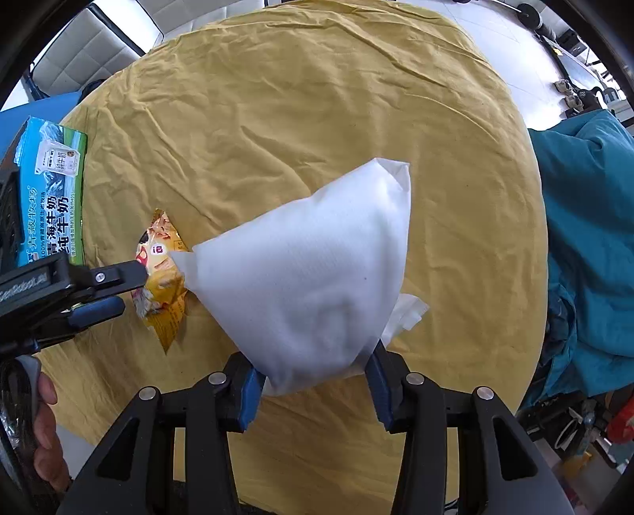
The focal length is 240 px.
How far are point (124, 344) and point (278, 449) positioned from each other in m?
0.187

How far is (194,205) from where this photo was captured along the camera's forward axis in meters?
0.166

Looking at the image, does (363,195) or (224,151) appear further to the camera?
(224,151)

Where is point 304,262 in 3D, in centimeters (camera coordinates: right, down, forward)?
(-0.3, -0.2, 8.1)

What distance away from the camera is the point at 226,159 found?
158 mm

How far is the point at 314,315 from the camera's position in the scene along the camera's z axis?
8.8 cm

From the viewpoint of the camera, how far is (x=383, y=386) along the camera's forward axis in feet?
0.253

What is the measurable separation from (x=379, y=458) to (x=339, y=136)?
0.895 feet

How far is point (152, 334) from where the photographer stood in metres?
0.183

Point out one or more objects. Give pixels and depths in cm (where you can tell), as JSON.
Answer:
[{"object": "white soft pillow", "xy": [312, 261], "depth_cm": 8.1}, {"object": "teal cloth", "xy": [586, 237]}]

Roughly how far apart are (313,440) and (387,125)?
0.257m

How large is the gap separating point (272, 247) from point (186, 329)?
5.64 inches

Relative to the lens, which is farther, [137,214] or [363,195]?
[137,214]

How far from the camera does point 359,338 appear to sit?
97mm

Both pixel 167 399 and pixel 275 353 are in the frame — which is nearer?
pixel 167 399

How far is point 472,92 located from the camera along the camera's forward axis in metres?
0.124

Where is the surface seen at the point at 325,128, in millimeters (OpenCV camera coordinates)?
(7, -96, 147)

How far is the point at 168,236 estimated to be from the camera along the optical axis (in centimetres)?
16.2
